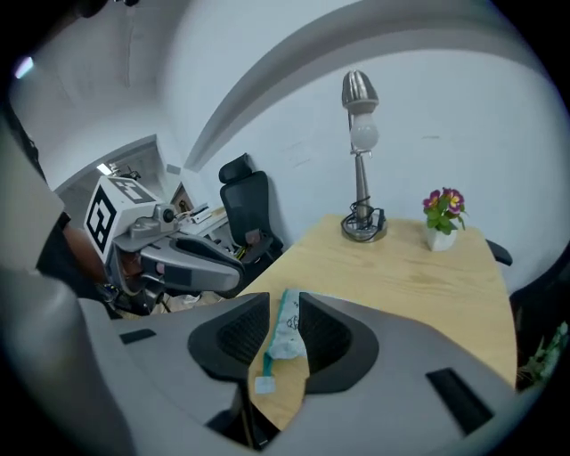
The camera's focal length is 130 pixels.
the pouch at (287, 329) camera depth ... 202 mm
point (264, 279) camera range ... 358 mm
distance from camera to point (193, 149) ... 1131 mm
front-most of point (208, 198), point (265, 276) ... point (265, 276)
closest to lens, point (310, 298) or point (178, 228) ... point (310, 298)
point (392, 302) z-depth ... 192 mm
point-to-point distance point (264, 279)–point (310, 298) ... 289 mm
